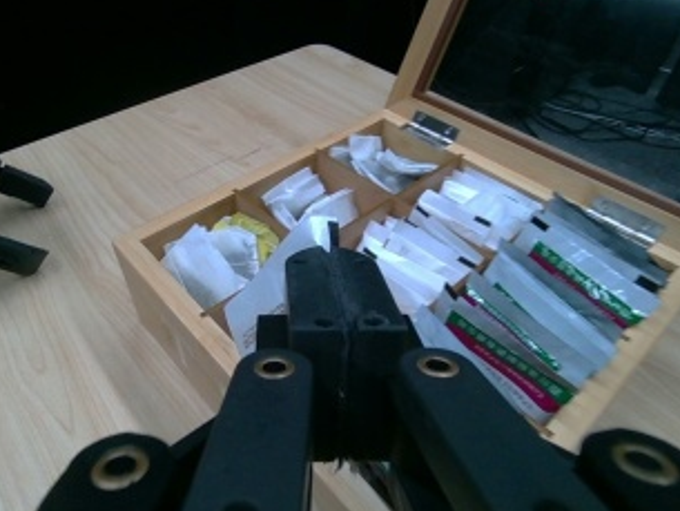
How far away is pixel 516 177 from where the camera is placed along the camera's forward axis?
1.063ft

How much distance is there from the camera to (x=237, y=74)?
57.5 centimetres

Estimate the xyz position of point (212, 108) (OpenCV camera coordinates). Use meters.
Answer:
(-0.139, -0.161, 0.515)

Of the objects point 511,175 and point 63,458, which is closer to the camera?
point 63,458

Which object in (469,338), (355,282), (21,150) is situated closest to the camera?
(355,282)

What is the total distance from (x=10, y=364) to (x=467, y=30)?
0.37 meters

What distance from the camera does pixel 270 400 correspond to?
2.47 inches

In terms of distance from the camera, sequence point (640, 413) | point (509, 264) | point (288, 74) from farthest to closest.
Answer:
point (288, 74)
point (640, 413)
point (509, 264)

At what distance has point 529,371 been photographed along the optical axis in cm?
21.6

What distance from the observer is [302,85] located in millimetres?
560

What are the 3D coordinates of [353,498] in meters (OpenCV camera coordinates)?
(0.004, 0.088, 0.176)

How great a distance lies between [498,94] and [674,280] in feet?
0.50

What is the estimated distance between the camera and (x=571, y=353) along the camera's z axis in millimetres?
216

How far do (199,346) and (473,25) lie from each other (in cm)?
28.1

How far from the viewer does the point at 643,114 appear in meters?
0.29

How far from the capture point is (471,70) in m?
0.35

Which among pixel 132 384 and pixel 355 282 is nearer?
pixel 355 282

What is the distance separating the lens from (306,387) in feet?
0.22

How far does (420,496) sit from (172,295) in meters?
0.19

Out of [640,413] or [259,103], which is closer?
[640,413]

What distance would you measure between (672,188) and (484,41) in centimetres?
14.7

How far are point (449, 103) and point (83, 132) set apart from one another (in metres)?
0.36

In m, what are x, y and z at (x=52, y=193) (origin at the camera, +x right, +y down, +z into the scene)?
(-0.252, -0.055, 0.399)
